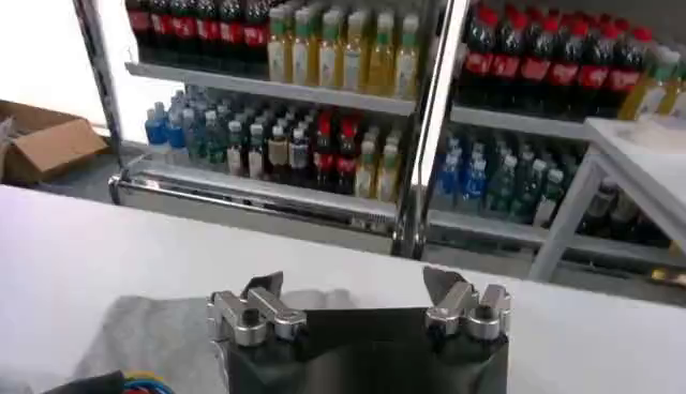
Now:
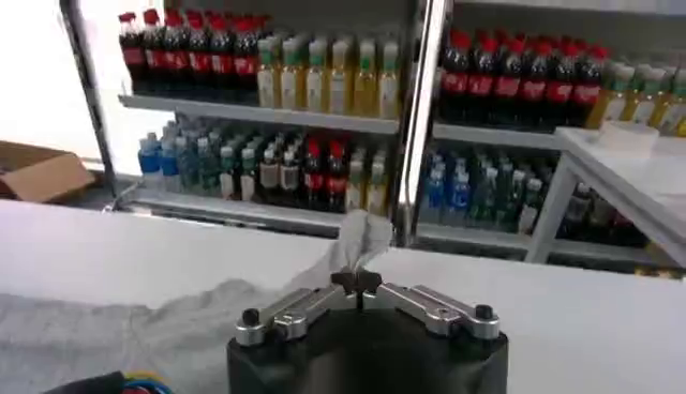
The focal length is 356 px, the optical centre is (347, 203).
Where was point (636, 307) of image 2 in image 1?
[670, 347]
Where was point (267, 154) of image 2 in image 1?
[276, 131]
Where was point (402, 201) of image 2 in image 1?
[414, 186]
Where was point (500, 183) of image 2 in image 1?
[518, 172]
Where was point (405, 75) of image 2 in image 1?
[425, 52]
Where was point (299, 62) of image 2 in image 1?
[312, 34]
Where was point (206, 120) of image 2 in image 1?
[215, 92]
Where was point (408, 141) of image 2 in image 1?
[424, 123]
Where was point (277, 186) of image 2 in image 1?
[285, 164]
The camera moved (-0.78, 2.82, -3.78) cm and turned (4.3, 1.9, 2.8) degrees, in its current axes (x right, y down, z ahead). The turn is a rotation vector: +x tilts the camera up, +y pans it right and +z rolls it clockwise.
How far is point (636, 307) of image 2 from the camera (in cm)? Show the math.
Same point in image 1: (670, 347)
Lens distortion: small
With the camera's turn undone = (670, 347) rotated by (-4.3, -1.9, -2.8) degrees = (666, 358)
Parallax in y = 358 - 307 = 51 px
Pixels from centre = 358 - 203 = 155 px
Depth = (focal length · move down - pixels from centre · move ahead) / parallax = (356 · 2.82 - 155 · (-3.78)) / 51 = (1003.92 - (-585.9)) / 51 = 1589.82 / 51 = 31.2 cm
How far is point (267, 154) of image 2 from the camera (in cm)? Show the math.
Same point in image 1: (276, 131)
Lens distortion: small
With the camera's turn undone = (276, 131) rotated by (-4.3, -1.9, -2.8) degrees = (262, 162)
Parallax in y = 162 - 154 = 8 px, too small to triangulate
Depth ≈ 116.2 cm
